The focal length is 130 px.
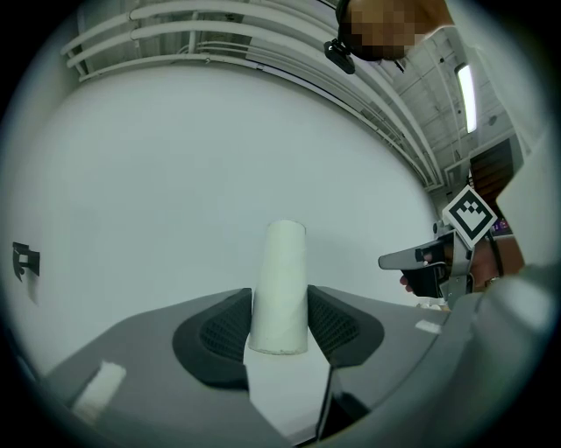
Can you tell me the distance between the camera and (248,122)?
52.0cm

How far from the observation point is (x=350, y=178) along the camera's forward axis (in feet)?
2.26

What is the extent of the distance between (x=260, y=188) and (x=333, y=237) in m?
0.34

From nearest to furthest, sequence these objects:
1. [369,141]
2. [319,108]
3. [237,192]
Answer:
[237,192], [319,108], [369,141]

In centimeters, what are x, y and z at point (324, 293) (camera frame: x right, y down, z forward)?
(3.4, 5.6, 9.3)

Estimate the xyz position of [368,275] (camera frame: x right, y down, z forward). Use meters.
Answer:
(0.426, 0.258, 0.552)

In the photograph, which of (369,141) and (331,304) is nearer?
(331,304)

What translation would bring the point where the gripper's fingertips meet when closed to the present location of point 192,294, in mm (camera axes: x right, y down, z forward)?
(-242, 138, 176)

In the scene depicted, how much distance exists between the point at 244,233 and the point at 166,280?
0.834 ft

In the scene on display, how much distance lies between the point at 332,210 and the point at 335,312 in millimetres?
529

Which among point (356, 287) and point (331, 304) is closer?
point (331, 304)

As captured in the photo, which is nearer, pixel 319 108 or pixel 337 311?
pixel 337 311

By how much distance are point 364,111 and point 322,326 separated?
6.696 feet

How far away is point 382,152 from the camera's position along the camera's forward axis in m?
1.16

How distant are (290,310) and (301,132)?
0.80 meters

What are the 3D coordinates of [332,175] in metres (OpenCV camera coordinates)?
(0.262, -0.240, 0.626)

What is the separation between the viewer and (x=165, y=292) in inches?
10.14

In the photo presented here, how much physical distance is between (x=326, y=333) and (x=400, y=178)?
72.69 inches

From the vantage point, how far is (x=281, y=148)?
54.5 centimetres

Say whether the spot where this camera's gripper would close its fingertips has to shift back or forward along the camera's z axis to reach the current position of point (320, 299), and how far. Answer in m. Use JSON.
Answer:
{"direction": "back", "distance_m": 0.020}

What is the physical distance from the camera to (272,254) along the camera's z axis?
118 millimetres

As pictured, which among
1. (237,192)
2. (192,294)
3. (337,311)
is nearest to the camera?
(337,311)

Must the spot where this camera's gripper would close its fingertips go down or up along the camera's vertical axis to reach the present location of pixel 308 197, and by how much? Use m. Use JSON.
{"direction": "up", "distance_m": 0.155}

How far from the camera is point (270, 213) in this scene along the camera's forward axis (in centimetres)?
43.3

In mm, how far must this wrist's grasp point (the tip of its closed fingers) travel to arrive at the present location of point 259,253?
288

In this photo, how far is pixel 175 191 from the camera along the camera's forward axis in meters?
0.33

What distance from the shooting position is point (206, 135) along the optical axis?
0.42m
